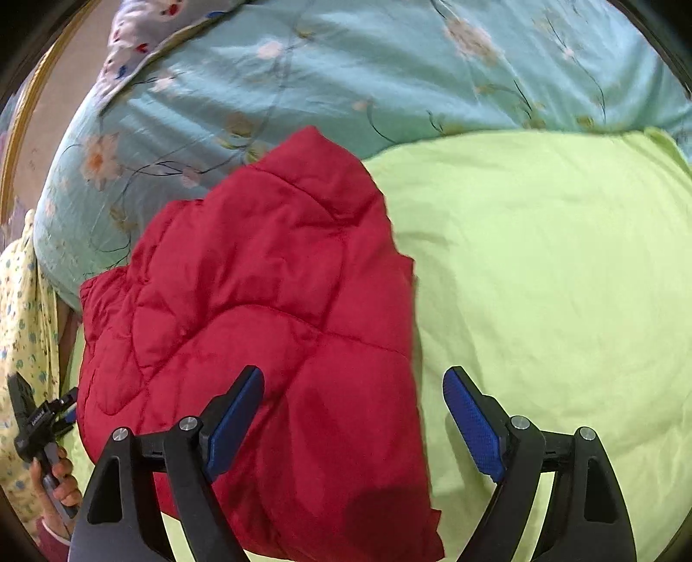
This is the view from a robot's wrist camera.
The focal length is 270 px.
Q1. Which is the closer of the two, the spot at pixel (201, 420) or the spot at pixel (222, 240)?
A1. spot at pixel (201, 420)

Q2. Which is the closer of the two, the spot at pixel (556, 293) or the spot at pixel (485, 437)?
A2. spot at pixel (485, 437)

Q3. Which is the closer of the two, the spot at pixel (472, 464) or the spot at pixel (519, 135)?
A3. spot at pixel (472, 464)

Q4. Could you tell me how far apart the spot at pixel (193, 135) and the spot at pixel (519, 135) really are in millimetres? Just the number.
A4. 403

